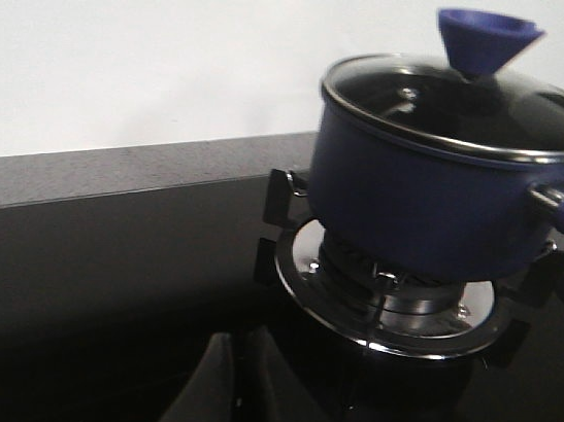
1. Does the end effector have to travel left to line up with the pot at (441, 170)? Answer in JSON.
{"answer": false}
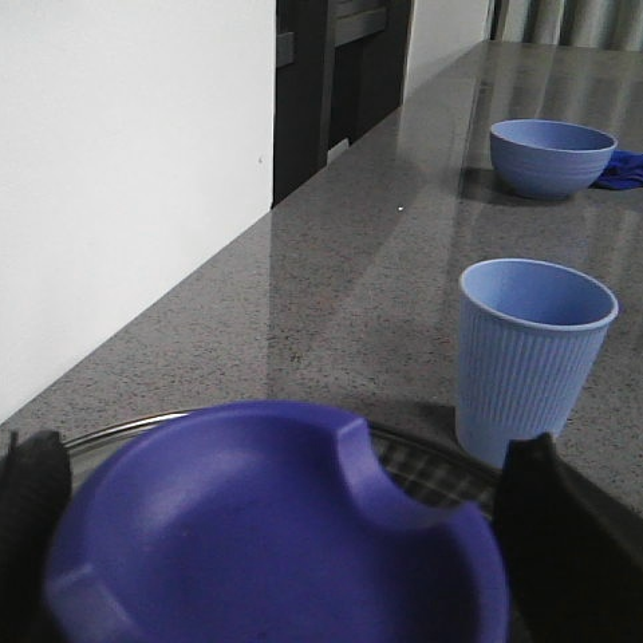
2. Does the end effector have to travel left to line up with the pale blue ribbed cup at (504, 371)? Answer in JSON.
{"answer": false}
